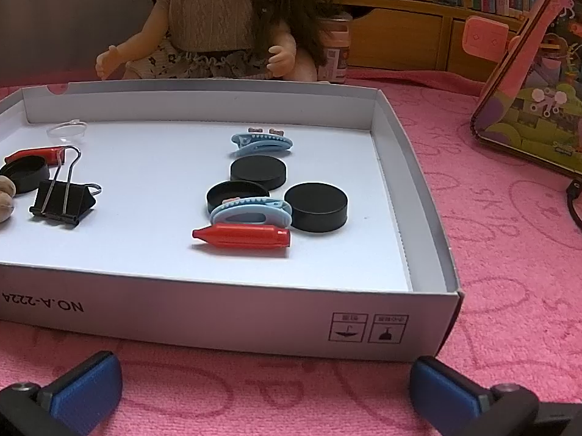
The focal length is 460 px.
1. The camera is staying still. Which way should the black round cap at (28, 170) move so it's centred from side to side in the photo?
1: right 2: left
1: right
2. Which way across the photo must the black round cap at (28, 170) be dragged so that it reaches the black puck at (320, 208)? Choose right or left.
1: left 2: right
2: right
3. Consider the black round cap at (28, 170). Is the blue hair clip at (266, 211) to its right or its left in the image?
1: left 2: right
2: right
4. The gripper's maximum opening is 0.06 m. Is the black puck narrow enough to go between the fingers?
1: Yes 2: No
1: Yes
